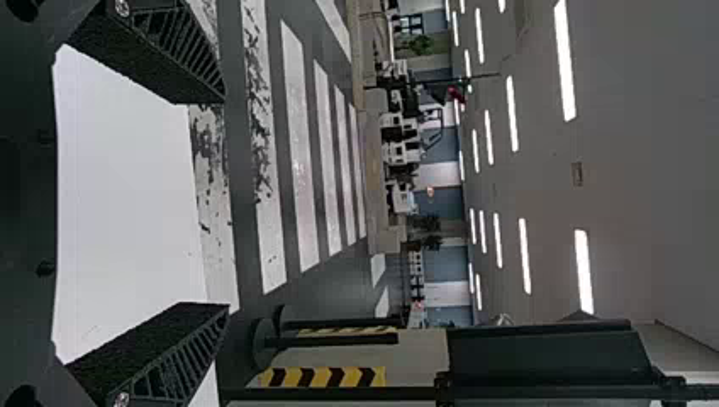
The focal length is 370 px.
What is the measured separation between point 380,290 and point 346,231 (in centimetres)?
285.1

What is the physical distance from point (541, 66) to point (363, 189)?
3.338m

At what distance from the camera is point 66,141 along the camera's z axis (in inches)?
16.14

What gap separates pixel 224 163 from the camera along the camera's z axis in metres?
2.135

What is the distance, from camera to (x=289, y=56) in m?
3.343

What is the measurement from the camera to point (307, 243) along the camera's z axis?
3447mm

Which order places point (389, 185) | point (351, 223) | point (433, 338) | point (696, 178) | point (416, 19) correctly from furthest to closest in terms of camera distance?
point (416, 19)
point (389, 185)
point (351, 223)
point (433, 338)
point (696, 178)

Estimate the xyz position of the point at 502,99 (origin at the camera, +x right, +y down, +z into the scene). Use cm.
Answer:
(257.0, -192.2, 686.4)

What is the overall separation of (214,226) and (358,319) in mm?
1231

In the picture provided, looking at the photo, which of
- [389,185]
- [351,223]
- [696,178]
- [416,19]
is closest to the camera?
[696,178]

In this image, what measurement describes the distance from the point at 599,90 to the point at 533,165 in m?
2.219

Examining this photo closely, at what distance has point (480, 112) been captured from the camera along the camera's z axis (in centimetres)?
911.7

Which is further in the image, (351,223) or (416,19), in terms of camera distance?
(416,19)

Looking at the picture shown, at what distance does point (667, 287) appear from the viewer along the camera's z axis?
248.5 cm

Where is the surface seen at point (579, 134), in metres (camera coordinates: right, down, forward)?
(2.161, -0.679, 3.700)

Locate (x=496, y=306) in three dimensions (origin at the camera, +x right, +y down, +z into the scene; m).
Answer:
(3.193, 2.549, 8.973)

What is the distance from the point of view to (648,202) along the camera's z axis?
103.03 inches

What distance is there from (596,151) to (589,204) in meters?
0.533

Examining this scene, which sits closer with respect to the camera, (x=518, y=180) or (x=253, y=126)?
(x=253, y=126)

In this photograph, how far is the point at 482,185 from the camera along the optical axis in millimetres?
9928

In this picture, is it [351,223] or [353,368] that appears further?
[351,223]

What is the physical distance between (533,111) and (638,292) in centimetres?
307.3

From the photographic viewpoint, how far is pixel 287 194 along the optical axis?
3.041 m
